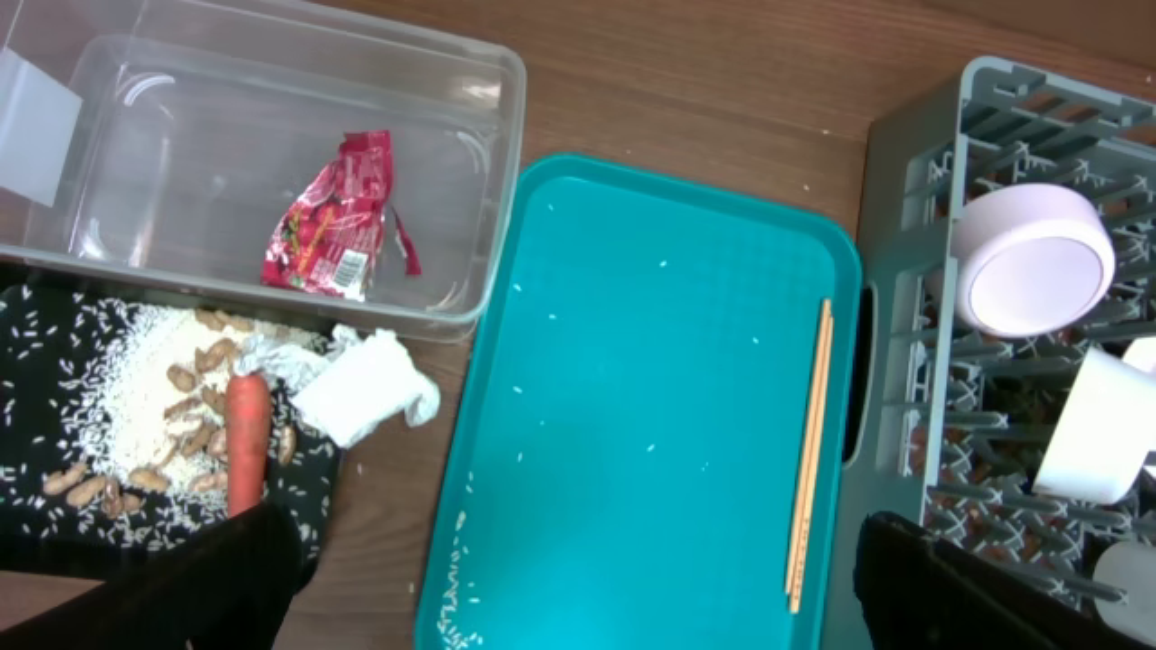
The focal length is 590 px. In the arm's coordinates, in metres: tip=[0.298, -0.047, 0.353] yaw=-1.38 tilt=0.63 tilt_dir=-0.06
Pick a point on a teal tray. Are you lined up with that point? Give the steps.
Teal tray: pixel (611, 531)
Where the gripper would land if lowered vertically: (493, 439)
Offset right in the picture ≈ 0.090 m
Offset up in the picture ≈ -0.070 m
Picture right, in the arm's axes = (cos(yaw), sin(yaw)) = (cos(-1.38), sin(-1.38)) = (0.190, -0.982)
Picture up, in the arm's axes = (-sin(yaw), cos(yaw)) = (0.982, 0.190)
Move = offset right * picture right + offset up * picture up = 0.090 * (0.190, -0.982) + (-0.070) * (0.982, 0.190) = (-0.052, -0.102) m
Goal = tip + move = (0.298, -0.047) + (-0.052, -0.102) = (0.246, -0.149) m
Distance to move = sqrt((-0.052)^2 + (-0.102)^2) = 0.114 m
Lined up (within 0.02 m)? 0.114 >= 0.02, so no
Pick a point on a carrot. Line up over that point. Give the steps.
Carrot: pixel (246, 394)
Where the gripper would land if lowered vertically: (493, 439)
Offset right in the picture ≈ -0.168 m
Offset up in the picture ≈ 0.030 m
Picture right, in the arm's axes = (cos(yaw), sin(yaw)) = (cos(-1.38), sin(-1.38)) = (0.190, -0.982)
Picture up, in the arm's axes = (-sin(yaw), cos(yaw)) = (0.982, 0.190)
Move = offset right * picture right + offset up * picture up = -0.168 * (0.190, -0.982) + 0.030 * (0.982, 0.190) = (-0.002, 0.171) m
Goal = tip + move = (0.298, -0.047) + (-0.002, 0.171) = (0.296, 0.124) m
Distance to move = sqrt((-0.002)^2 + 0.171^2) = 0.171 m
Already lined up (within 0.02 m)? 0.171 >= 0.02, so no
